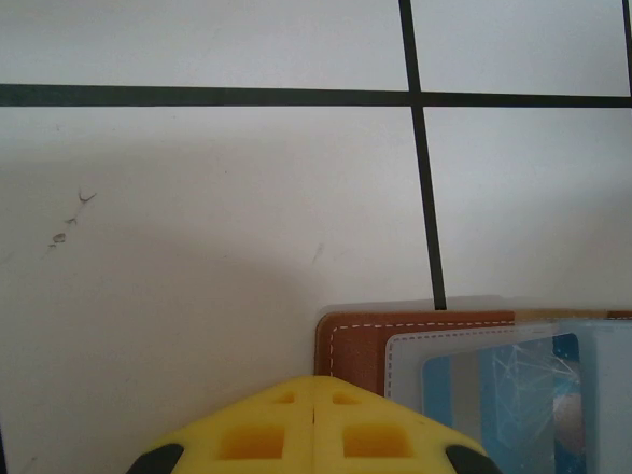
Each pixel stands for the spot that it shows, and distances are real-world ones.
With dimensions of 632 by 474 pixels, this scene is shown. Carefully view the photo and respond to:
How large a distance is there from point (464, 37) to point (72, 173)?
10.6 cm

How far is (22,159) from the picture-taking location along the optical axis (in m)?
0.073

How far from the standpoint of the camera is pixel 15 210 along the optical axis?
0.238 feet

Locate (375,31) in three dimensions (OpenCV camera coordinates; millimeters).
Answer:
(15, -51, 107)

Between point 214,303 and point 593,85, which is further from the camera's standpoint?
point 593,85

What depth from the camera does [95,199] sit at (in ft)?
0.256

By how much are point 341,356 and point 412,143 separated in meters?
0.056

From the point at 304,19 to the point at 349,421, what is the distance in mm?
86

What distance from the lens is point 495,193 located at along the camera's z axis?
0.123 meters

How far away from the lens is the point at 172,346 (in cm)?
8.3

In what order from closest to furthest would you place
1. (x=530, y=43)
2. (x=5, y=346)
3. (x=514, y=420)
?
1. (x=5, y=346)
2. (x=514, y=420)
3. (x=530, y=43)

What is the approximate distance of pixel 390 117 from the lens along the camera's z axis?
0.353 ft

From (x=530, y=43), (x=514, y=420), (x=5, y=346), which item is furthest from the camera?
(x=530, y=43)

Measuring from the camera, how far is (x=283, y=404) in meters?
0.078

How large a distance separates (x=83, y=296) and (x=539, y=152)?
130 mm

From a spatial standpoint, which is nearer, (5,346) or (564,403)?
(5,346)

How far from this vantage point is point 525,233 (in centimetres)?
12.8

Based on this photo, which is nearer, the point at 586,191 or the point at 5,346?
the point at 5,346

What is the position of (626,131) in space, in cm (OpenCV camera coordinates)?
(11.0, -3.7, 15.2)

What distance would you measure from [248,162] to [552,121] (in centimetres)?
10.2

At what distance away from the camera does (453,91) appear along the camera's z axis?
0.385 feet

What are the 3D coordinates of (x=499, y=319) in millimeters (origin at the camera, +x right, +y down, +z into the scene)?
(48, 22, 112)
